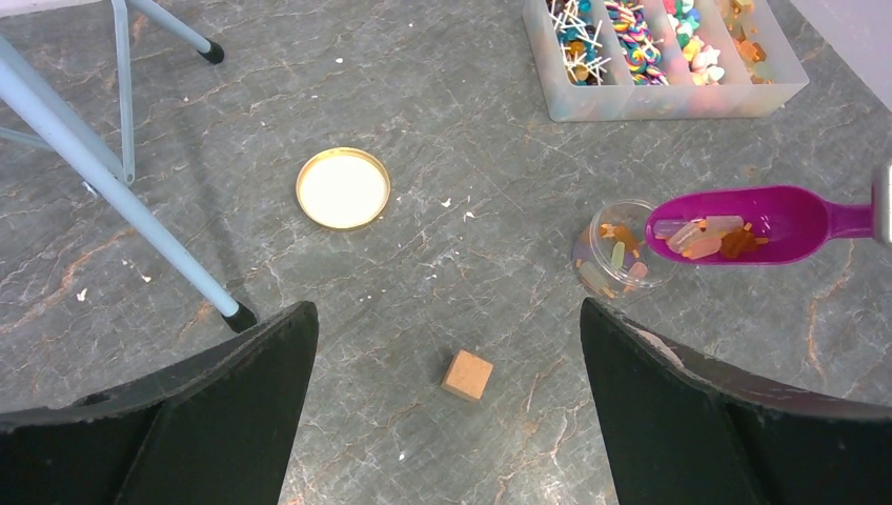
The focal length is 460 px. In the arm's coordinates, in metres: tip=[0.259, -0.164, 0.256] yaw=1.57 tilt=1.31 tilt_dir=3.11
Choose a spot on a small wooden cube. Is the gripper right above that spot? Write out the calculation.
Small wooden cube: pixel (469, 372)
Where the gripper would land: (413, 400)
Error right in the picture ≈ 0.042 m
Error up in the picture ≈ 0.018 m
Picture right, in the arm's axes = (cos(yaw), sin(yaw)) = (cos(1.57), sin(1.57)) = (0.001, 1.000)
Picture up, in the arm's axes = (-sin(yaw), cos(yaw)) = (-1.000, 0.001)
Move = error right × picture right + error up × picture up = 0.042 × (0.001, 1.000) + 0.018 × (-1.000, 0.001) = (-0.018, 0.042) m
Goal = tip + move = (0.259, -0.164) + (-0.018, 0.042) = (0.241, -0.122) m
Length of the move = √((-0.018)² + 0.042²) = 0.046 m
Lined up (within 0.02 m)? 0.046 ≥ 0.02, so no
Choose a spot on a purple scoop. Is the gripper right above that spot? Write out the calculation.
Purple scoop: pixel (794, 218)
Where the gripper would land: (413, 400)
Error right in the picture ≈ 0.267 m
Error up in the picture ≈ 0.113 m
Picture right, in the arm's axes = (cos(yaw), sin(yaw)) = (cos(1.57), sin(1.57)) = (0.001, 1.000)
Picture up, in the arm's axes = (-sin(yaw), cos(yaw)) = (-1.000, 0.001)
Move = error right × picture right + error up × picture up = 0.267 × (0.001, 1.000) + 0.113 × (-1.000, 0.001) = (-0.113, 0.267) m
Goal = tip + move = (0.259, -0.164) + (-0.113, 0.267) = (0.146, 0.103) m
Length of the move = √((-0.113)² + 0.267²) = 0.290 m
Lined up (within 0.02 m)? 0.290 ≥ 0.02, so no
